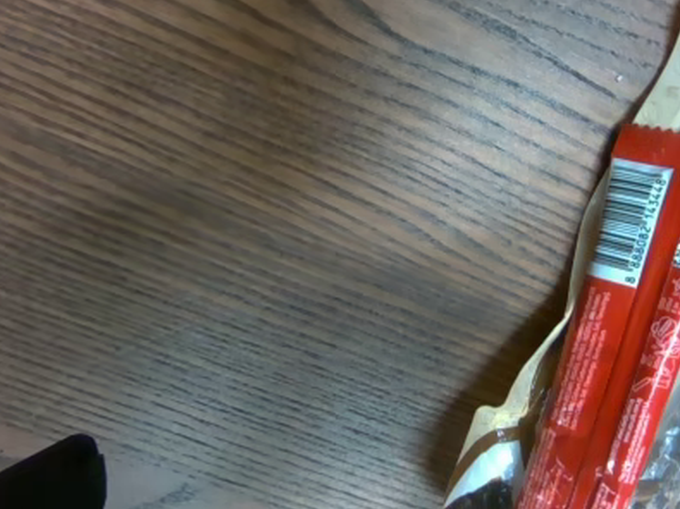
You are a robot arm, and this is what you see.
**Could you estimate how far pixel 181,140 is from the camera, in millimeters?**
157 millimeters.

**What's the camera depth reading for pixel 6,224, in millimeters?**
164 millimeters.

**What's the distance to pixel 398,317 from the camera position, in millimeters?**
166 millimeters.

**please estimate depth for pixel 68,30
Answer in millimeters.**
152 millimeters.

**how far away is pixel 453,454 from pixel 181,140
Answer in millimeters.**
126 millimeters.

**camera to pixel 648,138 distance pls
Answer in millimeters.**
143 millimeters.

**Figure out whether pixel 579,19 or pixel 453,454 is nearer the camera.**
Pixel 579,19.

